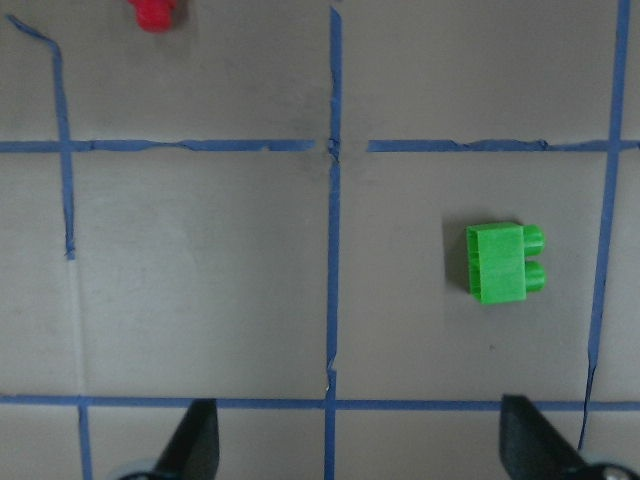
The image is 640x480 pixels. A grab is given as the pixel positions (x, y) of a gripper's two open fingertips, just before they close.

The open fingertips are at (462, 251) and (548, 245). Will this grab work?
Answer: Yes

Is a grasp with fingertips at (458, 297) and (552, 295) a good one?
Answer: Yes

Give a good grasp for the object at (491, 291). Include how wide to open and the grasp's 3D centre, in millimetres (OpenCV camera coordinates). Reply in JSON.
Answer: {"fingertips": [[505, 212], [508, 304]], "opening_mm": 82, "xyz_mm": [161, 17, 405]}

